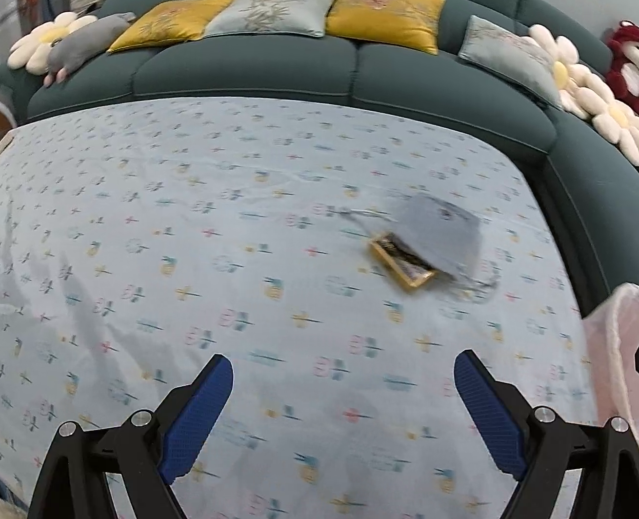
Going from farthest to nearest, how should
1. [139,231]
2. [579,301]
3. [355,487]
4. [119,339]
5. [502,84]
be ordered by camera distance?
[502,84] > [579,301] > [139,231] > [119,339] > [355,487]

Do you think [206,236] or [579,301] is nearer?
[206,236]

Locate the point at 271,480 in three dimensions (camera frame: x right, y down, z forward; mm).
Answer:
(-34, 140, 152)

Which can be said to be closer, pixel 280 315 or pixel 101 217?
pixel 280 315

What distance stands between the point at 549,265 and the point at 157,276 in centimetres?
41.1

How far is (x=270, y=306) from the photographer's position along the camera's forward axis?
227mm

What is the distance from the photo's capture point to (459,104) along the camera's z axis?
714mm

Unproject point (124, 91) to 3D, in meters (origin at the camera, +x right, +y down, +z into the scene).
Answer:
(-0.646, -0.547, 0.714)

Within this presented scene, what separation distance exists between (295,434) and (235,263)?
0.14 m

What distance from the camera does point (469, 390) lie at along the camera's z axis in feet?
0.30

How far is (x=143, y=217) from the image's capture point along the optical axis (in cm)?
26.7

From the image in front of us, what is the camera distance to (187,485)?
0.465 feet

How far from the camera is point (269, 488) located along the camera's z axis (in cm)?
14.9

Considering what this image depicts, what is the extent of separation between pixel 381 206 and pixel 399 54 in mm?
774

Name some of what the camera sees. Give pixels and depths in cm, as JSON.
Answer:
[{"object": "grey drawstring pouch", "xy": [440, 238], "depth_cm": 25.7}, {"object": "flat yellow-edged packet", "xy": [401, 265], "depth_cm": 24.6}]

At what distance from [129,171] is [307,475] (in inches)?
14.47

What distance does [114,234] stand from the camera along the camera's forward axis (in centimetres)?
25.2

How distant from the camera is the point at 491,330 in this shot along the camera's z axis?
0.23 m
